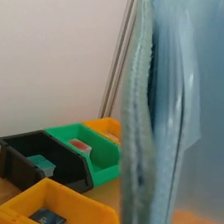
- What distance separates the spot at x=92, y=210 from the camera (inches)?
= 21.2
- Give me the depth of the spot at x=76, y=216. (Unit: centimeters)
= 55.5
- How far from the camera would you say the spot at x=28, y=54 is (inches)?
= 29.0
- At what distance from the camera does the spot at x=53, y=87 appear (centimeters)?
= 82.9
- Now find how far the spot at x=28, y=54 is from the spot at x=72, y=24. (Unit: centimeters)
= 13.4
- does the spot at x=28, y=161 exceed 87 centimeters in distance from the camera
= no
